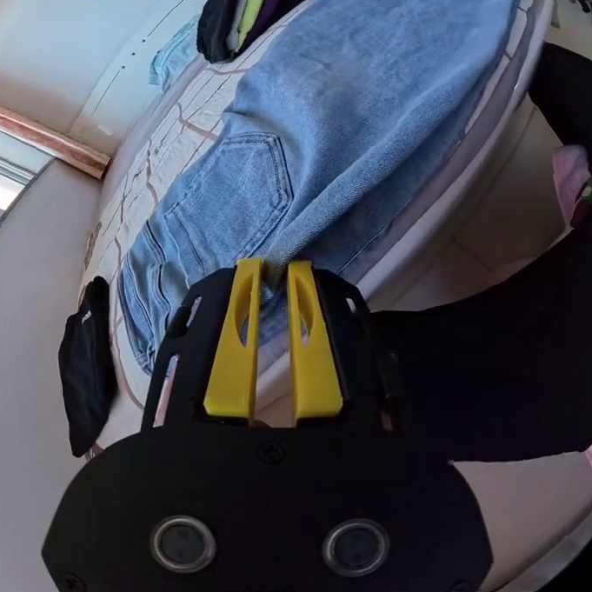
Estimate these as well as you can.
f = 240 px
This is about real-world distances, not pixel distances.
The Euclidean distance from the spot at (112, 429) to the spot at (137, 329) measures 32.8 centimeters.
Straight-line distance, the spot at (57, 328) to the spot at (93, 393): 70.4 centimeters.
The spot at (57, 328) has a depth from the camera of 75.9 centimeters.
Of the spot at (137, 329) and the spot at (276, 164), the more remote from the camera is the spot at (137, 329).
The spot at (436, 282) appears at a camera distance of 82.8 centimeters.
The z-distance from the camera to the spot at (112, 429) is 41.0 centimeters.
